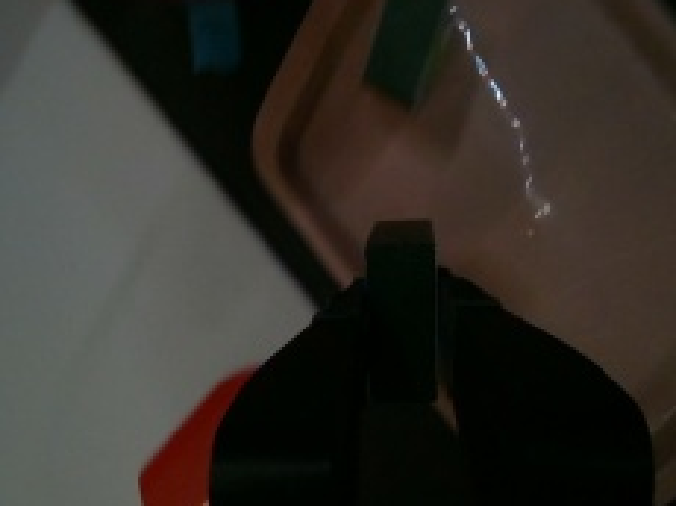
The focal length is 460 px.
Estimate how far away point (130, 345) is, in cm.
25.2
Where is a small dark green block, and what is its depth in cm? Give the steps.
Position in the image: (410, 36)
Opposite edges: (381, 26), (443, 44)
Size in pixels = √((443 − 381)² + (44 − 26)²) = 65 px
Actual size ≈ 2.8 cm
Distance from the camera = focal length × actual size / size in pixels = 460 × 2.8 / 65 = 19.8 cm
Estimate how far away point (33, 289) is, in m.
0.260
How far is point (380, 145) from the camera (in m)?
0.216
